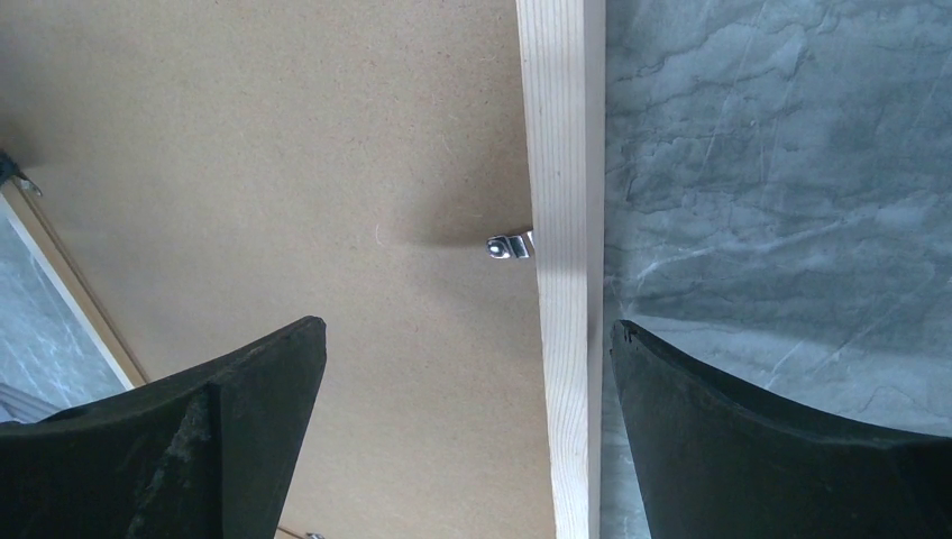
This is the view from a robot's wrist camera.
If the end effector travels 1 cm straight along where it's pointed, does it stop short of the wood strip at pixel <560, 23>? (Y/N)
Y.
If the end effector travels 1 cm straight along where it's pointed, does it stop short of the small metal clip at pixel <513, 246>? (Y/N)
Y.
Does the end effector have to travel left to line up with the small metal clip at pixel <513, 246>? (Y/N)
N.
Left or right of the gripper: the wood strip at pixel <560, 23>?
Right.
